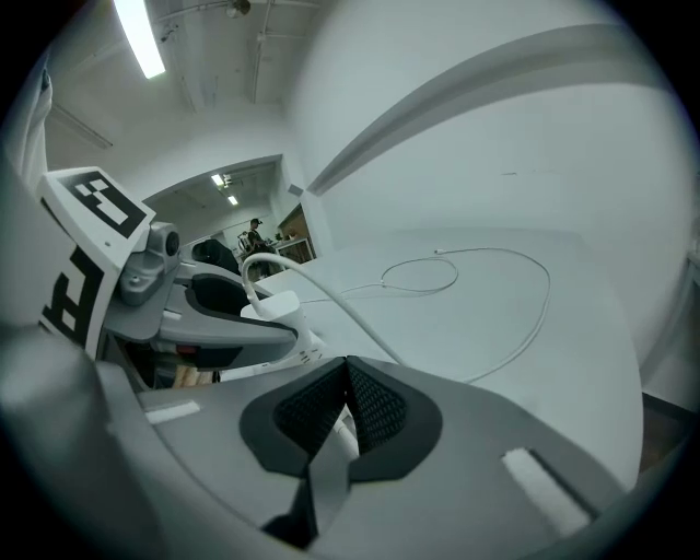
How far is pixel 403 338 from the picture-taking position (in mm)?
202

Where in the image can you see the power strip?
(306, 353)

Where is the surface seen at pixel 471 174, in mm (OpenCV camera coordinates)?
(613, -519, 638)

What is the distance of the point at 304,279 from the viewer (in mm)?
578

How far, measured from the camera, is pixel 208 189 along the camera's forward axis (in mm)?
3650

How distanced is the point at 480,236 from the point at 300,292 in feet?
2.183

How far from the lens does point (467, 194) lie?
2.306ft

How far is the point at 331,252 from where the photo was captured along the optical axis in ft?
8.883

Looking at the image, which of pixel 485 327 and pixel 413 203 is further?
pixel 413 203

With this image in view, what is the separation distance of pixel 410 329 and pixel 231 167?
3046mm

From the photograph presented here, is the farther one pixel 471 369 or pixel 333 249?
pixel 333 249

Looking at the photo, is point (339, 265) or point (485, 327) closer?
point (485, 327)

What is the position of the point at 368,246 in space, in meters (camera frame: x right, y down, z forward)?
(0.090, -0.156, 0.832)

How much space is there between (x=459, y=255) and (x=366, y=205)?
1268 mm

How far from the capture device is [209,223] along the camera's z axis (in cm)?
421.5

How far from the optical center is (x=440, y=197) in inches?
33.41

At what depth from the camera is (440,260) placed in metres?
0.406

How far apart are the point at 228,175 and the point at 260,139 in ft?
7.432
